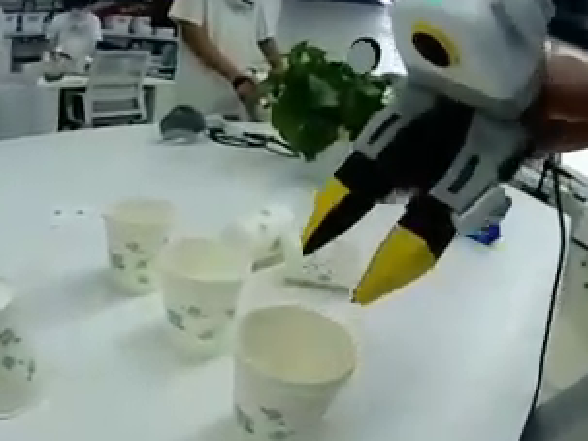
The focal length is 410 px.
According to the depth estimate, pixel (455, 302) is 53 cm from the camera.
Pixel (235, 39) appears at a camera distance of 155 cm.
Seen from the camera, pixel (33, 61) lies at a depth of 384 cm.
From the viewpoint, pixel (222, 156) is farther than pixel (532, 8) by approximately 83 cm.
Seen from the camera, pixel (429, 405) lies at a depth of 33 cm.
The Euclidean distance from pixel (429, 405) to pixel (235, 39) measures 155 cm.
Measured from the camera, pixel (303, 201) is 79 cm away.
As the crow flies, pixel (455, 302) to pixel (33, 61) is 502 cm.
